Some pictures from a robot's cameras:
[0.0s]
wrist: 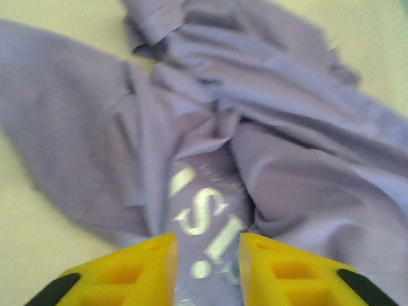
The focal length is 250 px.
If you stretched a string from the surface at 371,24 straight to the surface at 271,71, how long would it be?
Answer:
~319 mm
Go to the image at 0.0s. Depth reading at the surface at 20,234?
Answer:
That's 163 mm.
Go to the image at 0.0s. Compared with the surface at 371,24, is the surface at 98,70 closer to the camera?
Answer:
yes
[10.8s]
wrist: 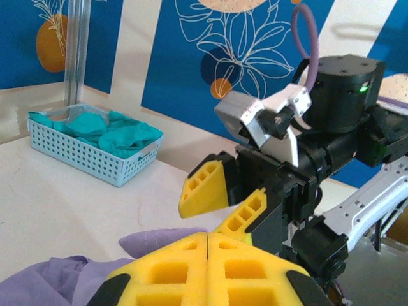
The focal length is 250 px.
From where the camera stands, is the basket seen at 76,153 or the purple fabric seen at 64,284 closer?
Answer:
The purple fabric is the nearer one.
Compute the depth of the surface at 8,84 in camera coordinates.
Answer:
It's roughly 609 mm from the lens.
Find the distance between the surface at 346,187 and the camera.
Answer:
Its depth is about 712 mm.
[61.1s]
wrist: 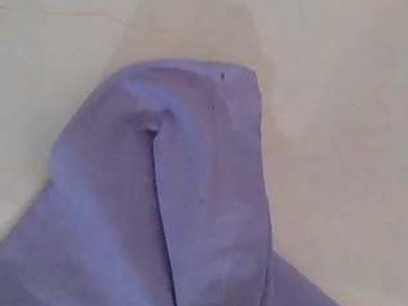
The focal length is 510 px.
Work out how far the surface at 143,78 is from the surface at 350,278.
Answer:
120 mm or so.
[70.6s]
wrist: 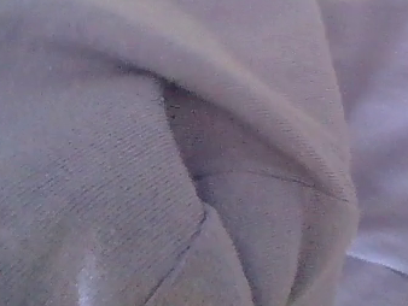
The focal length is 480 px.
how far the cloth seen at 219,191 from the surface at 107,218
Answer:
About 20 mm.
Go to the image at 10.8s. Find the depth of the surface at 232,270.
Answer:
Maybe 72 mm.
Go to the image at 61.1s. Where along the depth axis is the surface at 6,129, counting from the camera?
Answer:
189 mm or so.
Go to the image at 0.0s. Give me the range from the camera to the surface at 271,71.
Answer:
200 mm from the camera.
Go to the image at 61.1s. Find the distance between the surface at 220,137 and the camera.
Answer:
212 mm, roughly.
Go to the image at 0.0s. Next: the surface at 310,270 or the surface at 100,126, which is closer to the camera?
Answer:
I'd say the surface at 310,270.
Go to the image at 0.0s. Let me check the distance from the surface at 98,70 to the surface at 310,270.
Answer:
Around 219 mm, point to point.
